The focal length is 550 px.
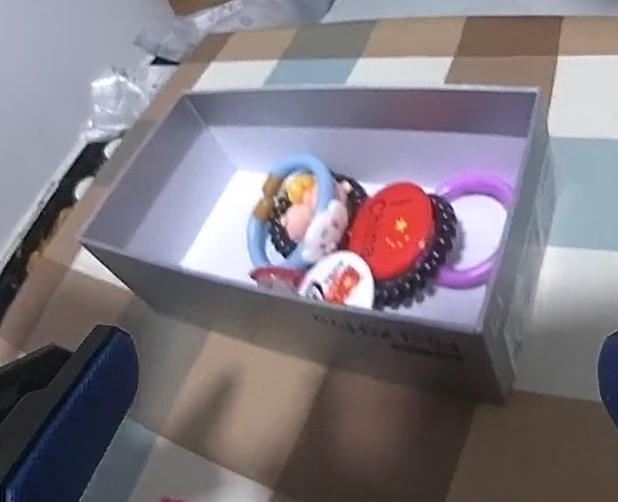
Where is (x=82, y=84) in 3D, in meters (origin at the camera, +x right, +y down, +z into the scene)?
(-0.495, -0.338, 1.080)

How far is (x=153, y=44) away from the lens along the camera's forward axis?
116.2 centimetres

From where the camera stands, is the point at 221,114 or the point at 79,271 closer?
the point at 221,114

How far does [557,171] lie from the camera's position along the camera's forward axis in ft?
0.738

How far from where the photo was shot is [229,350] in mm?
244

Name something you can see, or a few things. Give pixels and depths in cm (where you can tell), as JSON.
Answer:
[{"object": "grey open box", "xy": [401, 347], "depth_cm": 16.4}, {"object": "purple ring", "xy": [478, 189]}, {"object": "red round badge", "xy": [401, 230], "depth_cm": 21.3}]

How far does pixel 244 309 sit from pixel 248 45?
26.1cm

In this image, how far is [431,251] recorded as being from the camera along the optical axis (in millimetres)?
202

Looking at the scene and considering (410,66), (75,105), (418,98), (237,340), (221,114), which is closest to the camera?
(418,98)

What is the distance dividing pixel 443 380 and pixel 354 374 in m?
0.045

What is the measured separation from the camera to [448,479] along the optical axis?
0.175 meters

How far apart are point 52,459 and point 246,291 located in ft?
0.347

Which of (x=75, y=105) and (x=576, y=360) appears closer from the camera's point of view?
(x=576, y=360)

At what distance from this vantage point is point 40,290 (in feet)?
1.056

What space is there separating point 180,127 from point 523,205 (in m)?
0.176

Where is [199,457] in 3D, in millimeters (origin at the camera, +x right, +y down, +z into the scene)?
(-47, 87, 218)

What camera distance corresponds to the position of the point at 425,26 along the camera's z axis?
0.324 meters

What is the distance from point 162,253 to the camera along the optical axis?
0.274 m
